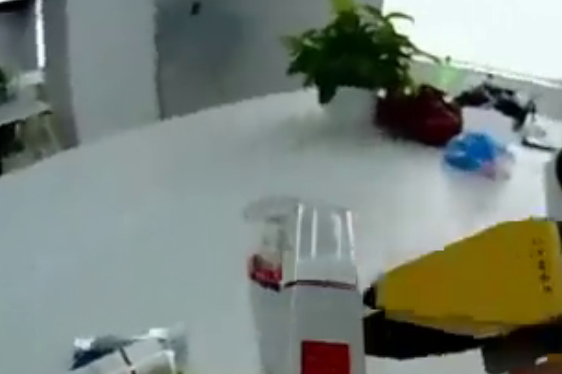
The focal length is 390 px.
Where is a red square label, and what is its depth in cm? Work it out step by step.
Location: (323, 358)
Opposite edges: (301, 364), (349, 364)
Span in the image = 349 − 301 = 48 px
Real span ≈ 1.4 cm
Distance = focal length × real span ÷ span in the image = 390 × 1.4 ÷ 48 = 11.4 cm
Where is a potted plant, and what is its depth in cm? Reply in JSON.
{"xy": [354, 59], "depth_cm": 86.2}
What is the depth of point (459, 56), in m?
1.982
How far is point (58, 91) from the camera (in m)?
2.246
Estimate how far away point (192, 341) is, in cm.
36.2
